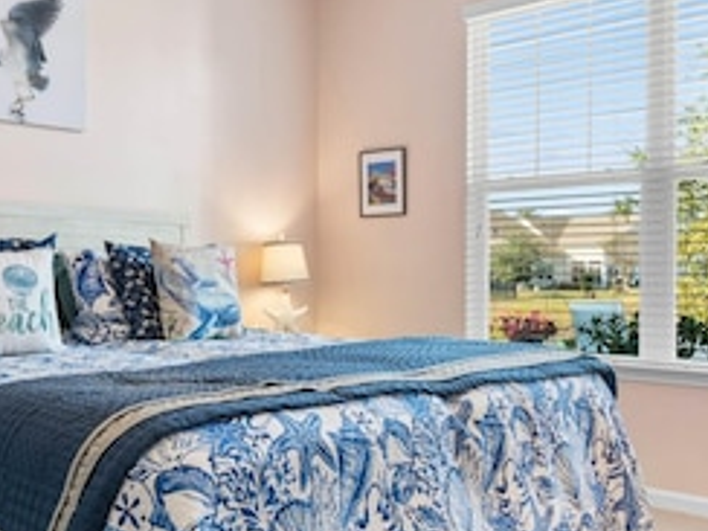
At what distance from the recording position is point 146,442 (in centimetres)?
130

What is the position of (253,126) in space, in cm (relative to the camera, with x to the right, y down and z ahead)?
(-57, -76, 443)

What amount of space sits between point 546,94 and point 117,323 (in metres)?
2.32

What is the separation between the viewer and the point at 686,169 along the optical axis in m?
3.71

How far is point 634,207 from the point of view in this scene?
12.7 feet

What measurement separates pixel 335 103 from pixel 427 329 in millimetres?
1410

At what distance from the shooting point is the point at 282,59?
4.60 m

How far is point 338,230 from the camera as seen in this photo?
15.5 ft

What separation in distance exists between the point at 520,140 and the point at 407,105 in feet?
2.16

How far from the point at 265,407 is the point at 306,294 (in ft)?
10.5

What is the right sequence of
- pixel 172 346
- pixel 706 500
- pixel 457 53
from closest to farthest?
pixel 172 346
pixel 706 500
pixel 457 53

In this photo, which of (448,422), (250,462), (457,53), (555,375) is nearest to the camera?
(250,462)

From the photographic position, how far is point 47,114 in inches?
134

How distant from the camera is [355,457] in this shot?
1.59 m

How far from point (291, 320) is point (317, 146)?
1.09 meters

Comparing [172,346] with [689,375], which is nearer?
[172,346]

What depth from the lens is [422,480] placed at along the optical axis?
1742 mm

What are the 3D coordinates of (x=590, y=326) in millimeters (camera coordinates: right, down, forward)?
(1057, 282, 3971)

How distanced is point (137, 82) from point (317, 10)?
1.42 m

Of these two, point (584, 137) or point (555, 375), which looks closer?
point (555, 375)

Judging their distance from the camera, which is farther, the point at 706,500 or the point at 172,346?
the point at 706,500

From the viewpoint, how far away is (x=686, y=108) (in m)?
3.72

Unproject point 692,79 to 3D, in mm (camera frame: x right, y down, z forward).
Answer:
(1395, -787, 3703)
